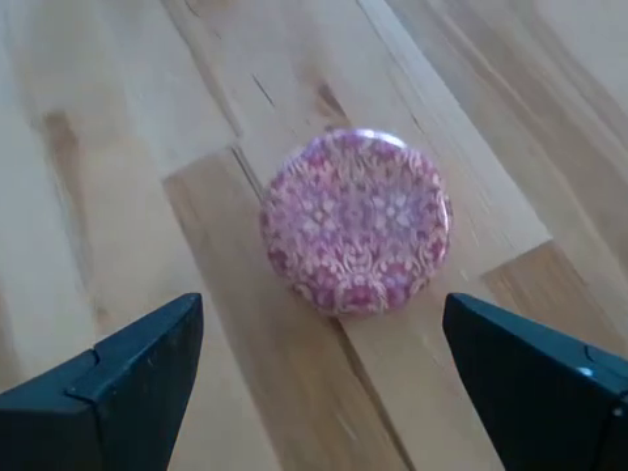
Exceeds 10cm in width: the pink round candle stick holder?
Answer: No
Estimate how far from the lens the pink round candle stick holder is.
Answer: 13.6cm
